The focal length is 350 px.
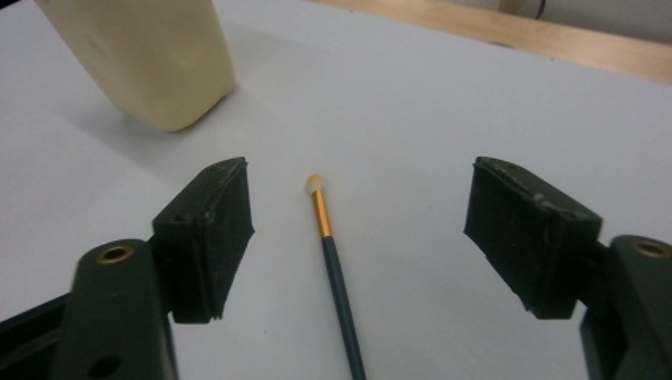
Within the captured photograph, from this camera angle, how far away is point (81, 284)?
0.061m

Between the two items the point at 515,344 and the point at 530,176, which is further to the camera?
the point at 515,344

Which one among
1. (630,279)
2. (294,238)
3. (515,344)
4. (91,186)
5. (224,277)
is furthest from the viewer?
(91,186)

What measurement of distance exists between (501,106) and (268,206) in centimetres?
19.2

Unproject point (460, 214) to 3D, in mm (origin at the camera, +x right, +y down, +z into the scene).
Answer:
(76, 15, 210)

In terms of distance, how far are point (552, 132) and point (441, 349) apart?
17.6 centimetres

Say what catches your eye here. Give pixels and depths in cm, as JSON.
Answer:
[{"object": "cup", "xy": [149, 54], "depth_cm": 21.6}, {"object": "paintbrush", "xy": [333, 262], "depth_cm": 19.0}]

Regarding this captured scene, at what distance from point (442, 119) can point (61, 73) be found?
1.187 feet

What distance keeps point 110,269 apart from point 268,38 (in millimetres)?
328

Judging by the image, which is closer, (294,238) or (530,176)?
(530,176)

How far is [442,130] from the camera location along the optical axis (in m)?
0.254

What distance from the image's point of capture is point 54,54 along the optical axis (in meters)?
0.354

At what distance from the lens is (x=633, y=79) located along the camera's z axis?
0.892ft

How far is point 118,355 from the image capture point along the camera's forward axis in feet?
0.159

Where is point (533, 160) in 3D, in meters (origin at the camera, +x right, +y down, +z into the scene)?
(0.133, -0.019, 0.231)

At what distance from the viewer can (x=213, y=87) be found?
268 mm

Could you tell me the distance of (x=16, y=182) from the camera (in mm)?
250

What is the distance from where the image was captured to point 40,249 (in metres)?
0.215
